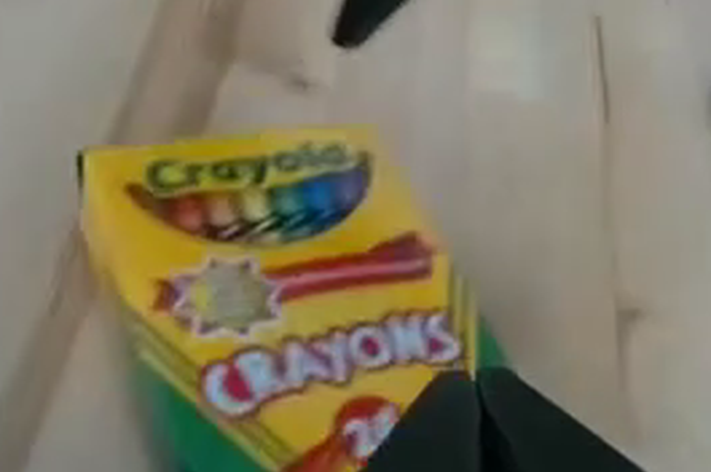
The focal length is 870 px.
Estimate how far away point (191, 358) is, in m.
0.16
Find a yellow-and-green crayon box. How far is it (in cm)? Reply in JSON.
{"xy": [272, 258], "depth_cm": 18.4}
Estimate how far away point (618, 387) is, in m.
0.22
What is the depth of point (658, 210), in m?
0.27
